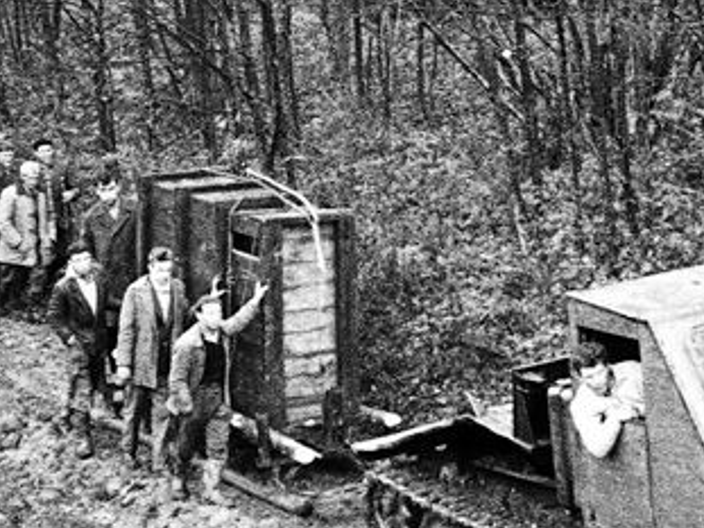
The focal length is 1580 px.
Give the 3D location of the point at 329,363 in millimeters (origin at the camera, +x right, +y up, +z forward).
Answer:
(-164, -731, 11742)

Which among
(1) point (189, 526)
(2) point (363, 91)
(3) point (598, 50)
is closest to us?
(1) point (189, 526)

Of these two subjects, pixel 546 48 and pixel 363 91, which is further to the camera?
pixel 363 91

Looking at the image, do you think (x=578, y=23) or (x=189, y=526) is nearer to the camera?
(x=189, y=526)

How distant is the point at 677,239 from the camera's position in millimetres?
14660

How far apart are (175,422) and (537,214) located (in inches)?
232

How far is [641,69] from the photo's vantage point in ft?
50.1

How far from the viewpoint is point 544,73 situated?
53.5 ft

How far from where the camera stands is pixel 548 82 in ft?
54.7

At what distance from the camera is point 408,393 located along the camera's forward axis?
13061 millimetres

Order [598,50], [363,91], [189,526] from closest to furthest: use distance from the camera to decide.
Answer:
[189,526] < [598,50] < [363,91]

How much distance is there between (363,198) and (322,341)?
21.2 ft

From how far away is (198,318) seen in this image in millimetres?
11473

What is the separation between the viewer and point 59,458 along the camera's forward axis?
12522mm

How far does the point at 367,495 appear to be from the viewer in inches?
414

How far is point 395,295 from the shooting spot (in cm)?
1463

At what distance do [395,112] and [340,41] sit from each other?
2217 millimetres

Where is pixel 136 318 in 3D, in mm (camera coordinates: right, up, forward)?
(-1569, -392, 11660)

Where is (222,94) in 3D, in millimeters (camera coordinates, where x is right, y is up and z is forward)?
(-1745, 2305, 21415)

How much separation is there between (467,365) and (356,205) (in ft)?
15.7

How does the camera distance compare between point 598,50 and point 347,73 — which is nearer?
point 598,50

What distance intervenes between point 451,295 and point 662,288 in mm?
5789

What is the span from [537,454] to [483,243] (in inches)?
259
